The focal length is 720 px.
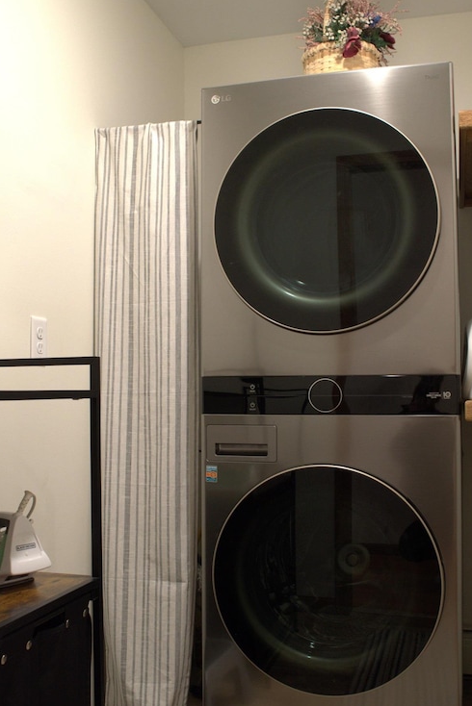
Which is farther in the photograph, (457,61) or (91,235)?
(457,61)

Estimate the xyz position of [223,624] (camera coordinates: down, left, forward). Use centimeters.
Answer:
(73, 3, 193)

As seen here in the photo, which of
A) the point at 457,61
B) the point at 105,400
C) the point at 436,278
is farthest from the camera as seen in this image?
the point at 457,61

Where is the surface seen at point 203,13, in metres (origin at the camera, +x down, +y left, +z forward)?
(-1.27, 0.12, 2.70)

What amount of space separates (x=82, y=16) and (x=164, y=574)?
1.66 m

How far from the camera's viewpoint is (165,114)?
2759 millimetres

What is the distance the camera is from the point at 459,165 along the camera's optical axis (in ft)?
7.11

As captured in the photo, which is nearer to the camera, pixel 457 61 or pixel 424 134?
pixel 424 134

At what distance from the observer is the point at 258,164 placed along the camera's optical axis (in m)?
1.97

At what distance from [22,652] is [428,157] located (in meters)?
1.45

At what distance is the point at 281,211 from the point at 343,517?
0.83 meters

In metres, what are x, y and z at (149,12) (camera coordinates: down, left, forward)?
(-1.25, 0.32, 2.65)

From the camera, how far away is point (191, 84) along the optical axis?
2.97m

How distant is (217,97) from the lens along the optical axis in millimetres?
2002

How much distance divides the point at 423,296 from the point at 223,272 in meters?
0.53

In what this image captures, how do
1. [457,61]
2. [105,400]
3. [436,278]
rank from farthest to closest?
[457,61], [105,400], [436,278]

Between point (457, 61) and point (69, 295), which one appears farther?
point (457, 61)

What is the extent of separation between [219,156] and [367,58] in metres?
0.52

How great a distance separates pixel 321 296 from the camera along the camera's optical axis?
1903 millimetres

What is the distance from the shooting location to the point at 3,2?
5.72 ft

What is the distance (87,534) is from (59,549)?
15cm

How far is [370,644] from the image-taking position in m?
1.85

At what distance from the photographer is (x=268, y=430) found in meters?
1.92
